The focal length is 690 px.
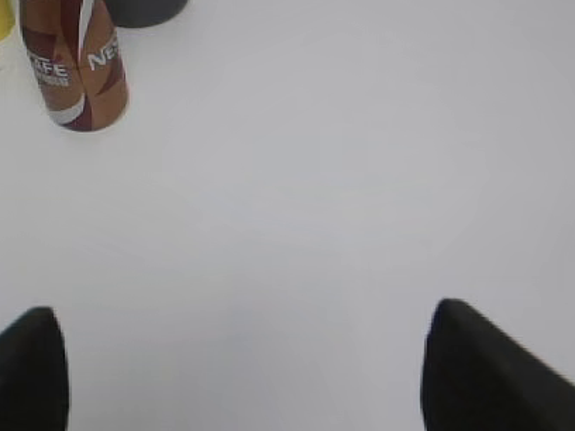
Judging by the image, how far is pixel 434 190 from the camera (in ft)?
1.410

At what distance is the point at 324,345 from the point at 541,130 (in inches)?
8.45

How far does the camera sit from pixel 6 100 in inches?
18.66

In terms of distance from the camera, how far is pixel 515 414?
0.288ft

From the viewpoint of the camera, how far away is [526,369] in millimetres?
95

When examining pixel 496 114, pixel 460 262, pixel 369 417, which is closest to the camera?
pixel 369 417

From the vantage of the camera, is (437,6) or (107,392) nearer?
(107,392)

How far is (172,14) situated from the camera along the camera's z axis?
0.524 meters

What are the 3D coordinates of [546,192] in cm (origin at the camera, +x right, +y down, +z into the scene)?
(15.7, -1.4, 43.1)

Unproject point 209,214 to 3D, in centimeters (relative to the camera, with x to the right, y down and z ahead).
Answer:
(-4.7, 0.0, 41.6)

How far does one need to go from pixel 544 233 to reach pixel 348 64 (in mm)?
180

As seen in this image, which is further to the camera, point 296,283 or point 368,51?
point 368,51

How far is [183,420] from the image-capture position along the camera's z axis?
0.341 m

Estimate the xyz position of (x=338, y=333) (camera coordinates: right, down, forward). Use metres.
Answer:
(0.027, 0.063, 0.370)

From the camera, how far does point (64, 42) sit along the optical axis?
1.310 ft

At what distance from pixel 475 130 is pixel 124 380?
273mm

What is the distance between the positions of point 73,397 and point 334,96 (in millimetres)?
260

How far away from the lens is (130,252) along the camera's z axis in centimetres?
39.8

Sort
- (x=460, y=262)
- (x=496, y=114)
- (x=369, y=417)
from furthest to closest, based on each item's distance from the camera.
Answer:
(x=496, y=114), (x=460, y=262), (x=369, y=417)

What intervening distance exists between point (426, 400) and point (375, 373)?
242 mm

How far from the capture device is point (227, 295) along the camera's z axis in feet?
1.257

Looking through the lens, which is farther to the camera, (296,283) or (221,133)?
(221,133)

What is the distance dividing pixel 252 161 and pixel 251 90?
6.5 cm
